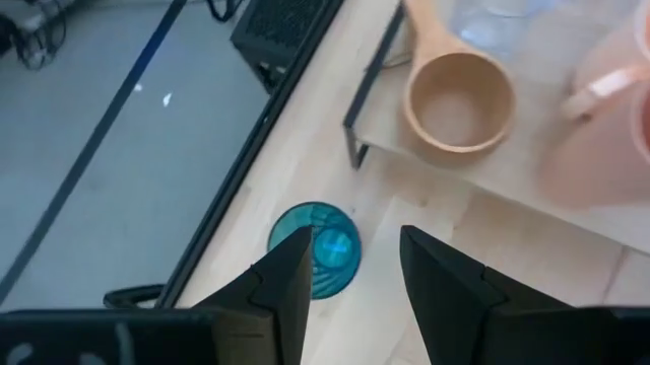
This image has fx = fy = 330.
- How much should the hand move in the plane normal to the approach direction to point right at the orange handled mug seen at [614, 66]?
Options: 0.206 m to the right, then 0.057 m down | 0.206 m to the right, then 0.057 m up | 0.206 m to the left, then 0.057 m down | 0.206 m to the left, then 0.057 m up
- 0.206 m to the right, then 0.057 m up
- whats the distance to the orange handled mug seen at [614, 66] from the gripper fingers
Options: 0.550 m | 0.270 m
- 0.270 m
